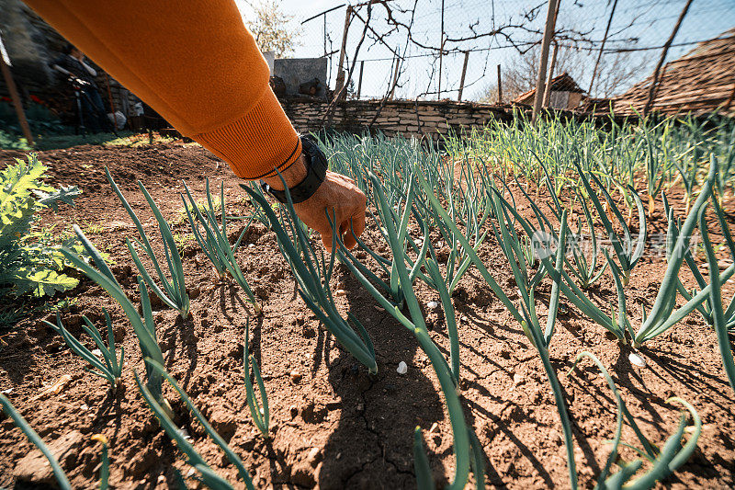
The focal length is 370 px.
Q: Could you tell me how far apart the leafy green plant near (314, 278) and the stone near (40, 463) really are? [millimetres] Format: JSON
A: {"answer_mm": 321}
